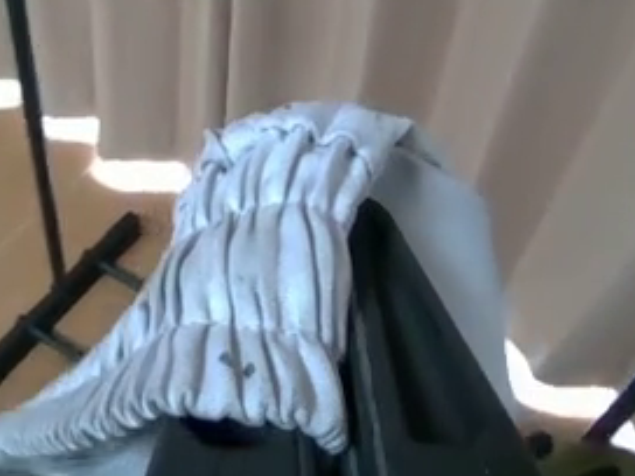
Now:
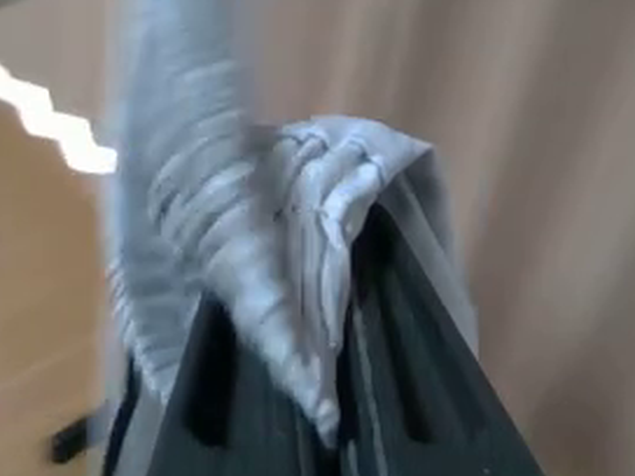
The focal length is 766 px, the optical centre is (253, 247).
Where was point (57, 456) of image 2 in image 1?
out of view
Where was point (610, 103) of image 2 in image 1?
out of view
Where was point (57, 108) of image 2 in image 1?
out of view
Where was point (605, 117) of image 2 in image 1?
out of view
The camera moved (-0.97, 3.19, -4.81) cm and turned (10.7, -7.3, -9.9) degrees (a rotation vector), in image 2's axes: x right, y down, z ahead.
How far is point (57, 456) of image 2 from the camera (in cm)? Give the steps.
Match in image 1: out of view, so can't triangulate
Depth by eye ≈ 121.6 cm
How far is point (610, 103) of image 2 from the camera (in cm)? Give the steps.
Match in image 1: out of view, so can't triangulate
Depth by eye ≈ 82.6 cm
